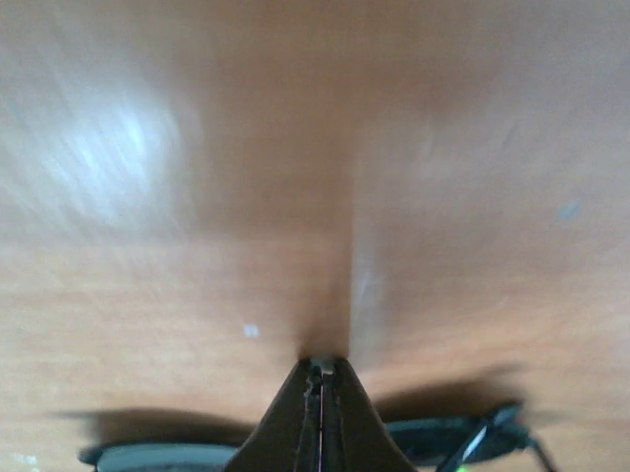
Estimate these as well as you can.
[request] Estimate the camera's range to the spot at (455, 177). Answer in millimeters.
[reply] 55 millimeters
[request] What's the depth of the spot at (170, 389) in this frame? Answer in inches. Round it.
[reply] 4 inches
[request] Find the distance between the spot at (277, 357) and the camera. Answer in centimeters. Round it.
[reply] 9 centimeters
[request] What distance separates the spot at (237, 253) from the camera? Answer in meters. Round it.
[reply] 0.07 meters
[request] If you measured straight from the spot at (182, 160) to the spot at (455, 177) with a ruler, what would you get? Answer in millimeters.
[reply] 36 millimeters
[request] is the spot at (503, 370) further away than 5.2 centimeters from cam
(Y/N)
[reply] Y
